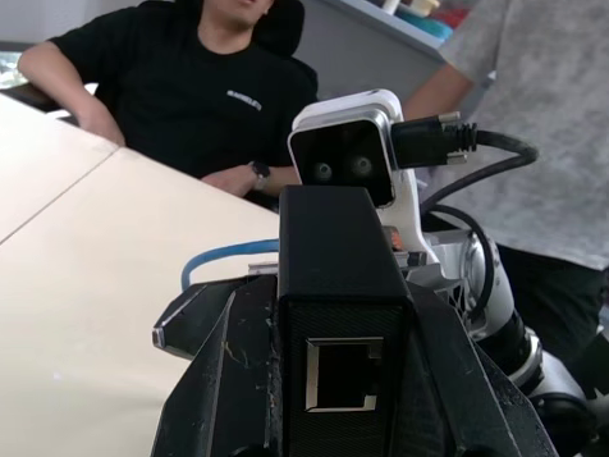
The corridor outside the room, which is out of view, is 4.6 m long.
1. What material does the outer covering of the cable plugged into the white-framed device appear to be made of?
The covering of the cable appears to be made of black plastic or rubber.
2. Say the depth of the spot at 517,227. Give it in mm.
932 mm
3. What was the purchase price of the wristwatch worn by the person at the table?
The purchase price of the wristwatch cannot be determined from the photo.
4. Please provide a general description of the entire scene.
A black gripper mechanism fills the foreground beside a pale tabletop, with a white-framed camera-like device and several cables attached nearby. Behind the table, a person in a black T-shirt is seated in a dark chair. Another person in a grey top stands on the right.
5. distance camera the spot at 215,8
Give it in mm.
1083 mm
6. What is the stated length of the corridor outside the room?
The stated length of the corridor is 4.6 m.
